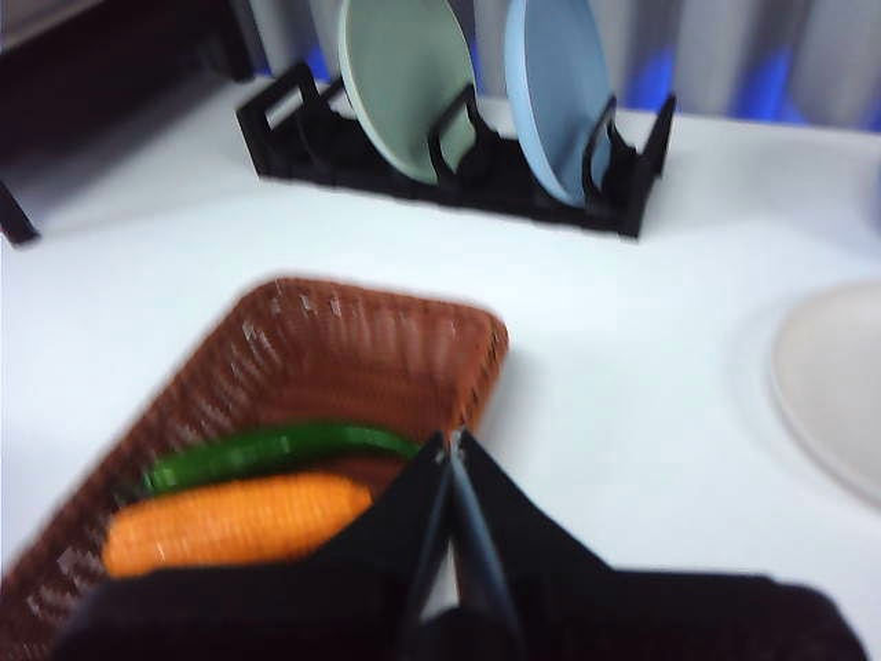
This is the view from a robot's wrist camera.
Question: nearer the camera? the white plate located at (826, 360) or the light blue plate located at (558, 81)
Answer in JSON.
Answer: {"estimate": "white plate"}

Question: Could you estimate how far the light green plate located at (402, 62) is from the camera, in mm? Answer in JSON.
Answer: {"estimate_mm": 598}

